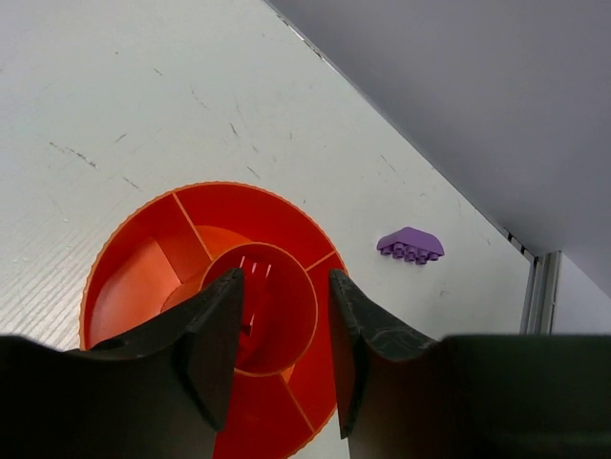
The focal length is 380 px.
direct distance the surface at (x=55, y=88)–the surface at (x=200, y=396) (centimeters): 28.7
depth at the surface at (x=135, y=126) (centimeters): 29.8
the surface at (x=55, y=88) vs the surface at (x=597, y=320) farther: surface at (x=597, y=320)
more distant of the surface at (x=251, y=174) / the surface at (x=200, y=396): surface at (x=251, y=174)
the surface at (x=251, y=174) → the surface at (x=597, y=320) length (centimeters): 55.7
